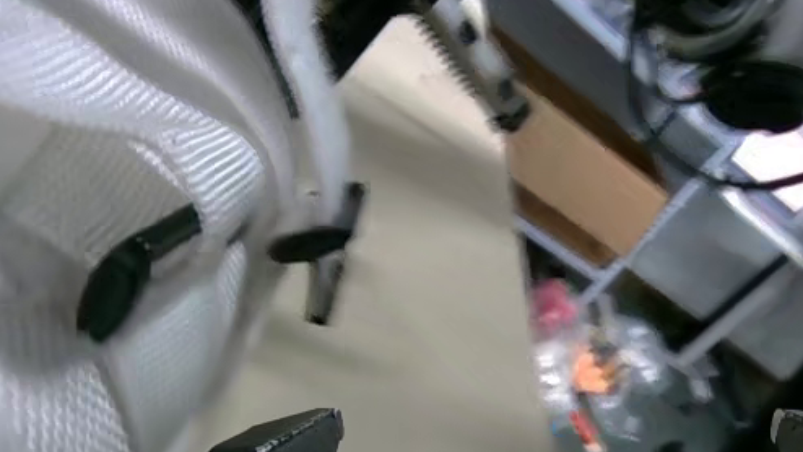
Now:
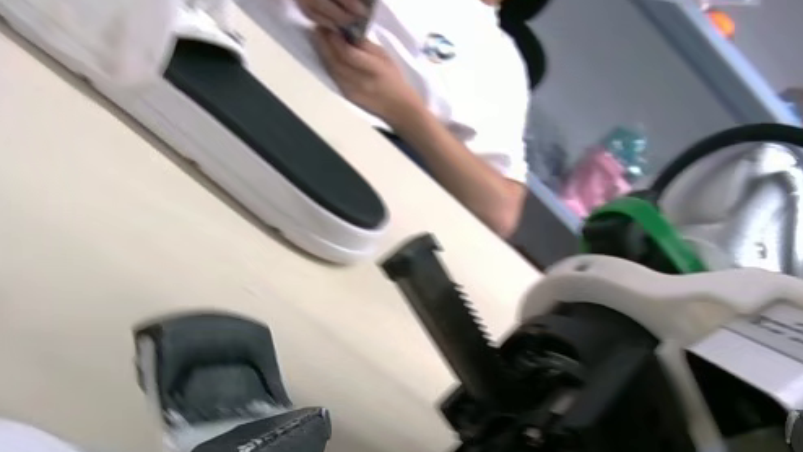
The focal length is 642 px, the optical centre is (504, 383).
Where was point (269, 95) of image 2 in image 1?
out of view
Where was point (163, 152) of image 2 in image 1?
out of view
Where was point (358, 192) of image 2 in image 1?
out of view
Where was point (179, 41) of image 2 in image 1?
out of view
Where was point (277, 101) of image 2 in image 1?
out of view
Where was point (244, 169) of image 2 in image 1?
out of view
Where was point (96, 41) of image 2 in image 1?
out of view
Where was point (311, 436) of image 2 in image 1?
on the gripper
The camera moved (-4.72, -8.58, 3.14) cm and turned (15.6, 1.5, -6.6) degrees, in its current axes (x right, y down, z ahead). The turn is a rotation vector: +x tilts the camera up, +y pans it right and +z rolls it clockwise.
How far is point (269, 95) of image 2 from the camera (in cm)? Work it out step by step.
In image 1: out of view, so can't triangulate
Depth by eye ≈ 34.0 cm
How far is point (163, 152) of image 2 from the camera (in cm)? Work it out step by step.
In image 1: out of view, so can't triangulate
Depth by eye ≈ 28.2 cm
